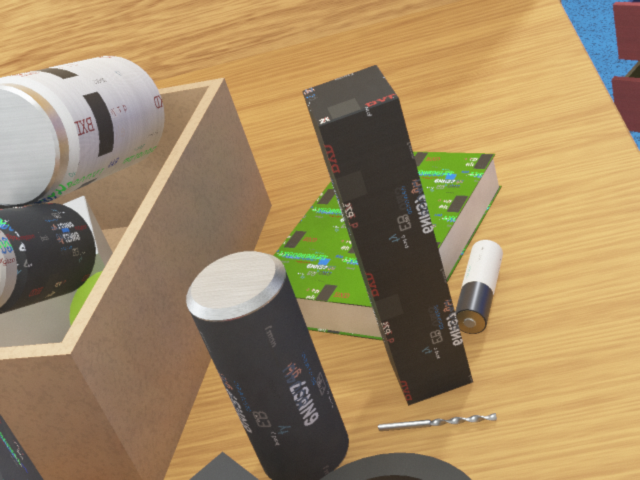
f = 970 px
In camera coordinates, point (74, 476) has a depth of 22.4 in.
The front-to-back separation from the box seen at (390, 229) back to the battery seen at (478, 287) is 4.2 in.
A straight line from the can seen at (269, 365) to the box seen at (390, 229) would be 3.7 in long.
